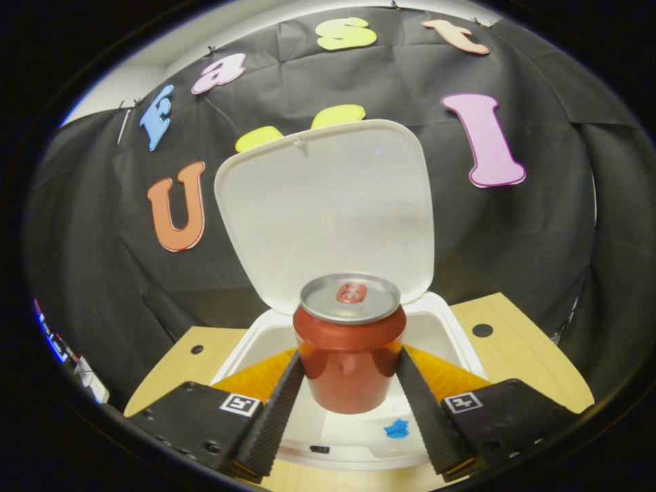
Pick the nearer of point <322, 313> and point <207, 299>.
point <322, 313>
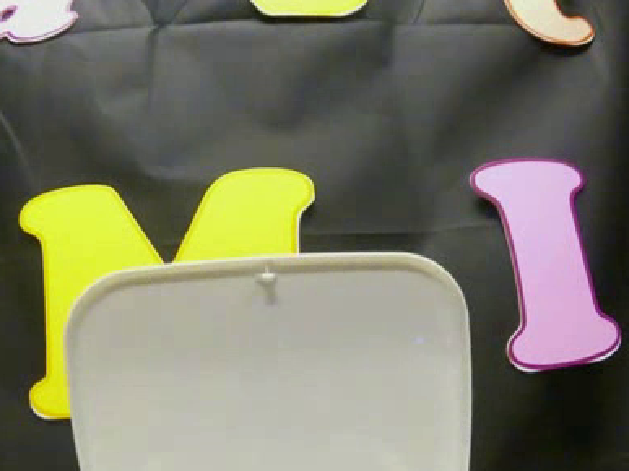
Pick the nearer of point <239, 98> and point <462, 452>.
point <462, 452>
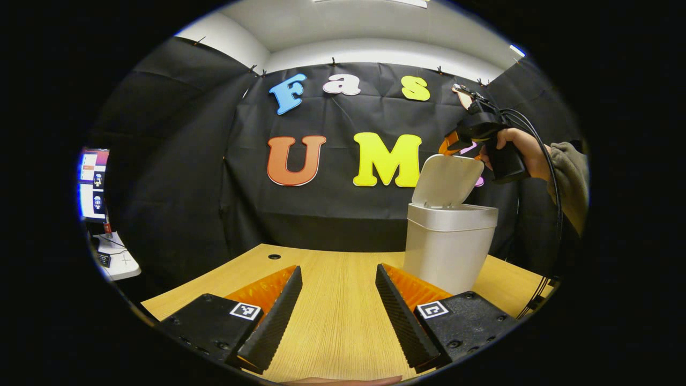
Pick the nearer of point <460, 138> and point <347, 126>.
point <460, 138>
